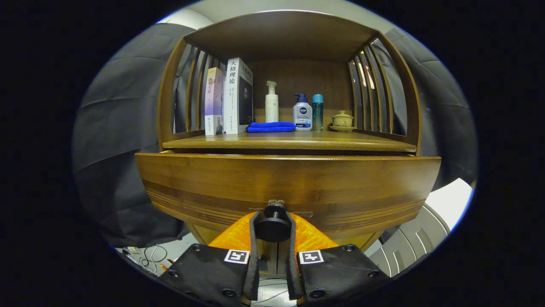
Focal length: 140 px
the blue-capped pump bottle seen at (302, 113) → the white pump bottle seen at (271, 104) length: 3.9 inches.
the folded blue cloth seen at (271, 126) vs the spot at (187, 82) nearer camera: The folded blue cloth seen at (271, 126).
depth reading for the dark round knob seen at (272, 228): 4.4 inches.
estimated depth of the blue-capped pump bottle seen at (302, 113): 15.6 inches.
farther from lens, the spot at (331, 91) or the spot at (345, 195): The spot at (331, 91).
the white pump bottle seen at (271, 104) distance from viewpoint: 15.9 inches.
the folded blue cloth seen at (271, 126) / the dark round knob seen at (272, 228) distance: 12.4 inches.
the spot at (297, 151) z distance from camera: 8.4 inches.
